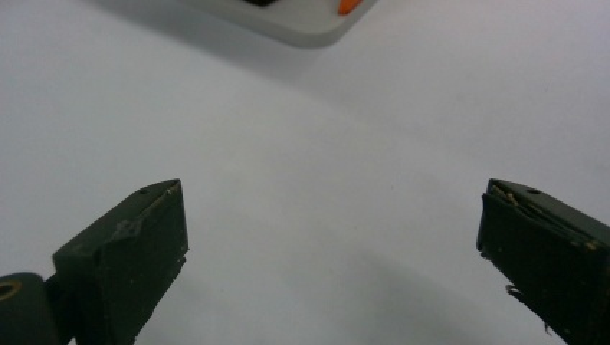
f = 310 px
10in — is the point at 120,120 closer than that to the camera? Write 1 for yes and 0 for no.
1

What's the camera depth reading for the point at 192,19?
About 9.2in

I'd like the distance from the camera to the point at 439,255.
About 5.2in

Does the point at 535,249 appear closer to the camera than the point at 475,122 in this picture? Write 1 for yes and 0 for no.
1

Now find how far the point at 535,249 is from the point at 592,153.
About 5.2in

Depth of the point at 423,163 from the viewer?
About 6.2in

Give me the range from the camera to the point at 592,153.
About 6.3in

